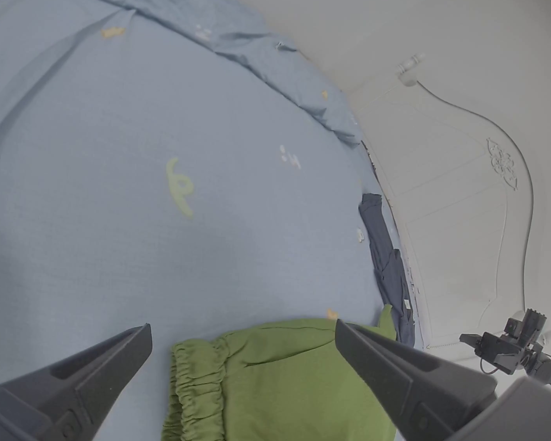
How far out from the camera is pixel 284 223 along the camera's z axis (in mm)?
230

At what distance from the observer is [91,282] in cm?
7.9

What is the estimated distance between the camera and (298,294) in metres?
0.203

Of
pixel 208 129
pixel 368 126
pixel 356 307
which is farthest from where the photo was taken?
pixel 368 126

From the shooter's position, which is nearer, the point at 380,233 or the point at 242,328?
the point at 242,328

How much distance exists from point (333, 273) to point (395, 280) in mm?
326

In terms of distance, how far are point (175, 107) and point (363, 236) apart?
1.362 feet

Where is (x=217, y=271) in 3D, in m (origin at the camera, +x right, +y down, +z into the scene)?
(-0.043, 0.038, 0.144)

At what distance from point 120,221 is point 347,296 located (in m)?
0.291

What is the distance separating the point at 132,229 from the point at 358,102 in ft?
4.349

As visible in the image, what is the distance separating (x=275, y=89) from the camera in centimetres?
42.2

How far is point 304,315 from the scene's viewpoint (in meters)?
0.199

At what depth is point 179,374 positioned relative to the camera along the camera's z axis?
3.32 inches

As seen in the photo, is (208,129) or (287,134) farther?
(287,134)

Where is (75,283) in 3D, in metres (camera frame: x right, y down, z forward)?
(-0.104, 0.034, 0.072)

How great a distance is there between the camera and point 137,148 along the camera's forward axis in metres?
0.129

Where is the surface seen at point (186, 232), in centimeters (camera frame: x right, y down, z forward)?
(-6.4, 0.8, 13.7)

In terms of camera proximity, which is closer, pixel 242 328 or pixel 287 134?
pixel 242 328

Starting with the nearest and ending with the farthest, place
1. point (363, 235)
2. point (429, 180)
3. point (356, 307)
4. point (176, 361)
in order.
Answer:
point (176, 361)
point (356, 307)
point (363, 235)
point (429, 180)

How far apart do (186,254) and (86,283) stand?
0.220ft

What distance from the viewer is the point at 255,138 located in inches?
10.17

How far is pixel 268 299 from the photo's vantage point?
17.1 cm

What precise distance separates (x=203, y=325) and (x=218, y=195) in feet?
0.352
